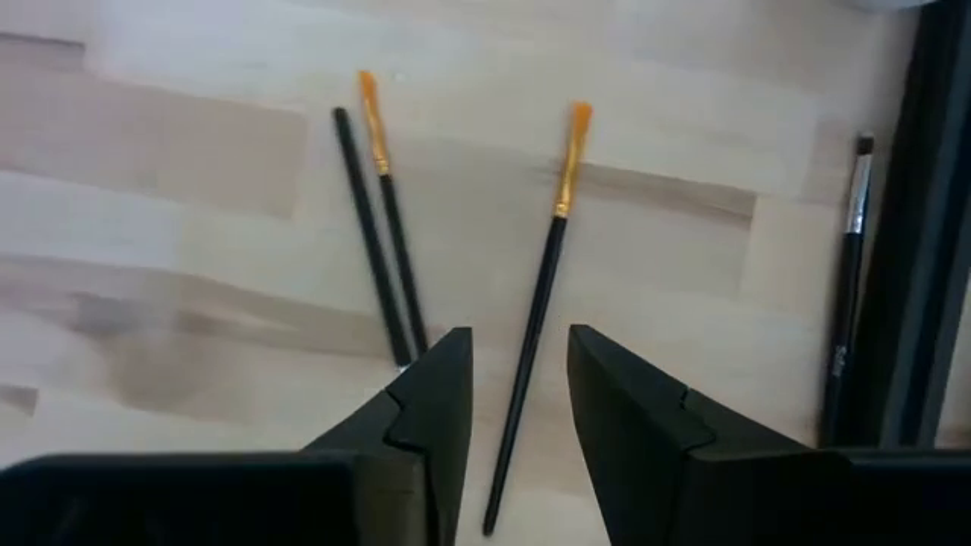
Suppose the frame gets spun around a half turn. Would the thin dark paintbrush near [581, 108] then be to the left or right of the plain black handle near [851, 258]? right
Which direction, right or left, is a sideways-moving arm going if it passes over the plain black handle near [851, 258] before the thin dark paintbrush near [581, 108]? left
